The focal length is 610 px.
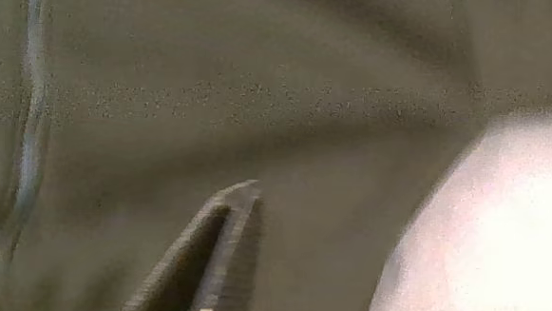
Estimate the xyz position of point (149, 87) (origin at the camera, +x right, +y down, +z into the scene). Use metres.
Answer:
(-0.078, -0.042, 0.416)

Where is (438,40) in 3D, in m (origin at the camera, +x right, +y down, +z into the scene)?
(0.102, -0.072, 0.380)

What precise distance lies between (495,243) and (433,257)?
1.61 inches

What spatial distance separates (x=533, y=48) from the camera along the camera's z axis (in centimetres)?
36.4

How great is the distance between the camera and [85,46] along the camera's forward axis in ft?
1.390

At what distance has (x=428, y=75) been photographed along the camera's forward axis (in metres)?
0.379

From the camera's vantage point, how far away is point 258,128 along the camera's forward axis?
39.8 centimetres

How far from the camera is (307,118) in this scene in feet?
1.289

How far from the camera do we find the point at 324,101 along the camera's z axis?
1.287ft

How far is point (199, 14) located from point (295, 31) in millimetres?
64

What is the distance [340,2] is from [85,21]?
16.3 centimetres

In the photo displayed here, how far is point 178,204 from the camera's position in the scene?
39.5 cm

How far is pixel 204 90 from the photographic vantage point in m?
0.410

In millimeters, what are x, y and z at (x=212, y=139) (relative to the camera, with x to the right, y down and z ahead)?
(-38, -9, 402)

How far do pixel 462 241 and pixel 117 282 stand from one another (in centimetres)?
21.8

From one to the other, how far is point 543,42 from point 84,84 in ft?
0.952

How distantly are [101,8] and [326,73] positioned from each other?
151 mm

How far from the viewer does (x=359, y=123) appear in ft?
1.259
